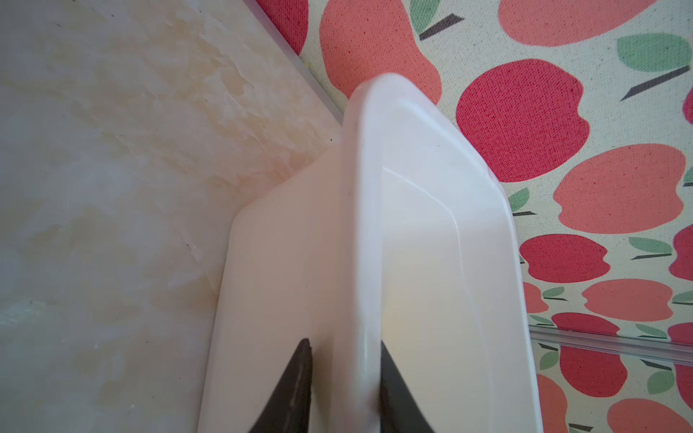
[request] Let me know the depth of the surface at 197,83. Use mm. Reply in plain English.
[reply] 222 millimeters or so.
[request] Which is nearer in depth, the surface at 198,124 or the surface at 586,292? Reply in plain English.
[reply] The surface at 198,124 is the nearer one.
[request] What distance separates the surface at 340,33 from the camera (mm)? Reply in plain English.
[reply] 304 millimeters.
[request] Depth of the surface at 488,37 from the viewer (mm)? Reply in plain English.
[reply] The depth is 263 millimeters.
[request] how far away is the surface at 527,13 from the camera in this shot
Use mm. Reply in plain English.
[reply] Somewhere near 239 millimeters.
